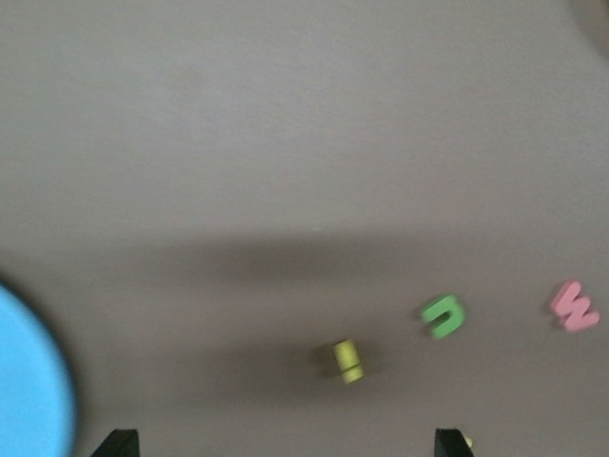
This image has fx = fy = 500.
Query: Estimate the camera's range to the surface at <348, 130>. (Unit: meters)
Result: Roughly 0.315 m.
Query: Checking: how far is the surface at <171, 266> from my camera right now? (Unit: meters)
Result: Roughly 0.314 m.
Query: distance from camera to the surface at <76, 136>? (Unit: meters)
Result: Roughly 0.300 m.
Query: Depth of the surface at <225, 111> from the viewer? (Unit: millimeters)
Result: Roughly 307 mm.
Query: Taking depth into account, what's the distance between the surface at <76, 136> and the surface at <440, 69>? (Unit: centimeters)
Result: Roughly 22.4 cm.
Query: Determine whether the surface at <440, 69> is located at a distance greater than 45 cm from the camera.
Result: No.
